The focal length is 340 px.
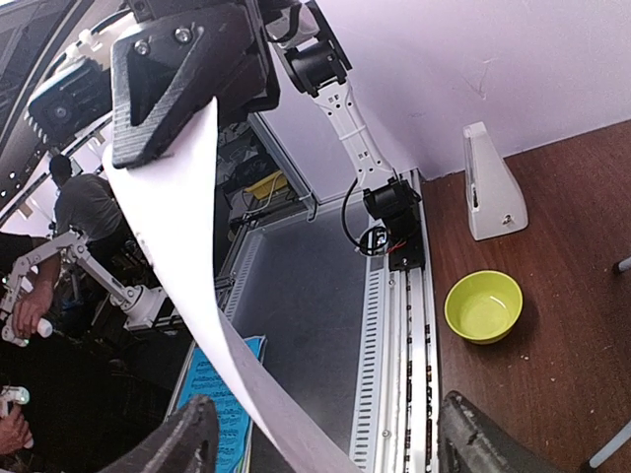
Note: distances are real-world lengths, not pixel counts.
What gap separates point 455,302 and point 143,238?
1.512ft

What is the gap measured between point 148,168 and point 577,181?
70.4 centimetres

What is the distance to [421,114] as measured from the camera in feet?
2.36

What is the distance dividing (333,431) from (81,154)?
3636 millimetres

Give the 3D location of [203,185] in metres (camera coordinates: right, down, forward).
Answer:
(-0.032, -0.013, 0.087)

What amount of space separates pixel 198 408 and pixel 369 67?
2.387ft

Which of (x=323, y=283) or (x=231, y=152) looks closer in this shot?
(x=323, y=283)

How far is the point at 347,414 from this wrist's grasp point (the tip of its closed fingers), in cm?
42.4

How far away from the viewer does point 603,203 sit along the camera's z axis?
17.78 inches

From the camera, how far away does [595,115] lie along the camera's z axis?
60.4 cm

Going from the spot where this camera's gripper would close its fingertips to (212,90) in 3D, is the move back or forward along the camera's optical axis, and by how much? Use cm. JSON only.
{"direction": "forward", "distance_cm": 1.8}

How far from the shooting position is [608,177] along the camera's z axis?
47.7cm

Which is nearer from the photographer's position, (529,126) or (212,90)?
(212,90)

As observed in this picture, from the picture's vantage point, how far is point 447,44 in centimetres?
59.4

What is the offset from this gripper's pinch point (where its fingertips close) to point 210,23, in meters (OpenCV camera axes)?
(-0.044, -0.136, 0.015)

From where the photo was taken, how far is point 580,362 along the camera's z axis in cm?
32.6

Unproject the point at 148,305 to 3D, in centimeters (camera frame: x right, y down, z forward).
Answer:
(-51.2, 21.3, 89.1)

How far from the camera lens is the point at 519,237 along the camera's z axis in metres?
0.52

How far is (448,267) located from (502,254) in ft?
0.33

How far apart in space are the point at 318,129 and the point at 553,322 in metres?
0.64

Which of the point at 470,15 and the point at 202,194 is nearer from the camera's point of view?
the point at 202,194

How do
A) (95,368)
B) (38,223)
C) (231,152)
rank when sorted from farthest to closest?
1. (38,223)
2. (231,152)
3. (95,368)

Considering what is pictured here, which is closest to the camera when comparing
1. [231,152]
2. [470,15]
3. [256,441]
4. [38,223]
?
[256,441]

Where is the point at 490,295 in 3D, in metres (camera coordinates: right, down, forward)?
(0.257, 0.092, 0.457)

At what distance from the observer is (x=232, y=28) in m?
0.11

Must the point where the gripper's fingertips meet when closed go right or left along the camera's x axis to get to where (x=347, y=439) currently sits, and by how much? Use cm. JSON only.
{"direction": "right", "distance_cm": 3.8}

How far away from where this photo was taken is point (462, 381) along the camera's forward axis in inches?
15.98
